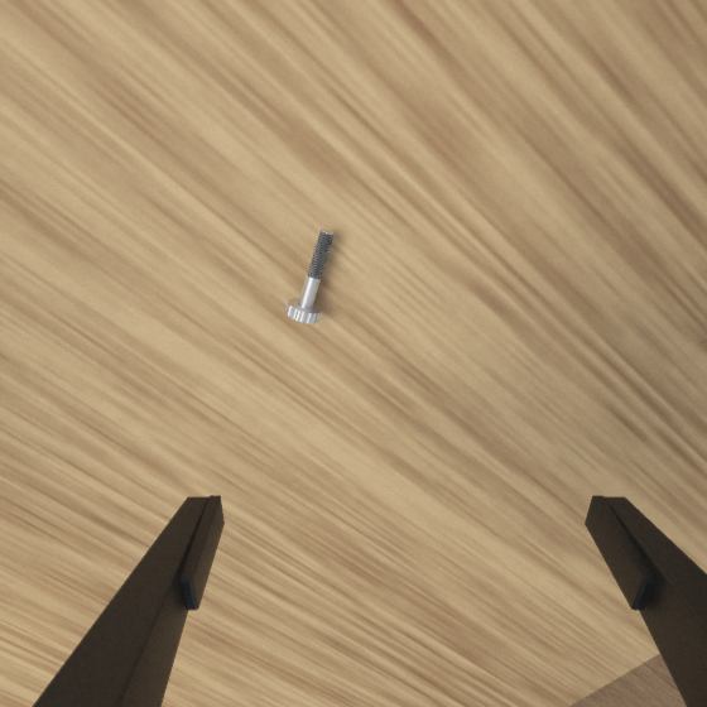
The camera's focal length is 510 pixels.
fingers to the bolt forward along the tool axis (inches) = 3.3
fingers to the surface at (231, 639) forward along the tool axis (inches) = 3.4
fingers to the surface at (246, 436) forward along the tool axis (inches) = 3.6
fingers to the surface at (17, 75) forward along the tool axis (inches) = 3.8
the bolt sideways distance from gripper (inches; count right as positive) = -1.0
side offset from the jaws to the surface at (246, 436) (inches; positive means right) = -2.0
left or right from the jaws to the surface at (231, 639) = left
